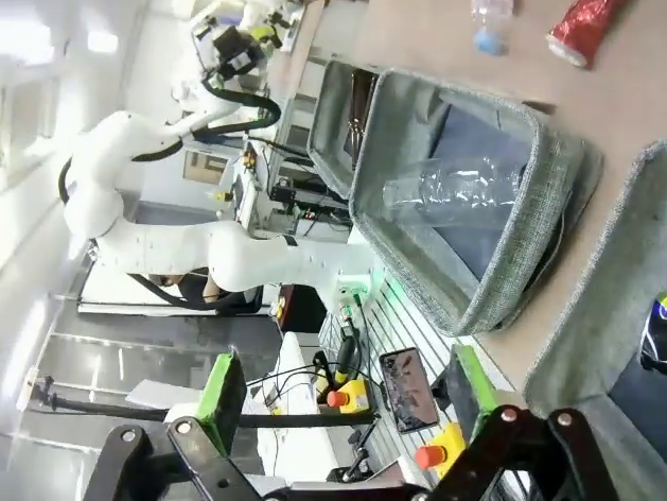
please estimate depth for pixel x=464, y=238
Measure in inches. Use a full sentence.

Pixel x=464, y=238 lies at roughly 17.5 inches from the camera.

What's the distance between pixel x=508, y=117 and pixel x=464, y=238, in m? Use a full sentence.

Taking depth into account, pixel x=508, y=117 and pixel x=464, y=238 are 0.153 meters apart.

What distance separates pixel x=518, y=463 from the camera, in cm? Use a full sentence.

In this image, the depth of pixel x=518, y=463 is roughly 9.0 centimeters.

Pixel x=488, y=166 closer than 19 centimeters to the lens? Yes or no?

No

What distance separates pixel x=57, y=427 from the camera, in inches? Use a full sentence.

Along the camera's viewing axis, pixel x=57, y=427 is 87.5 inches out.

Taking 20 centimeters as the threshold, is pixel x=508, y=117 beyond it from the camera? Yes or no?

Yes

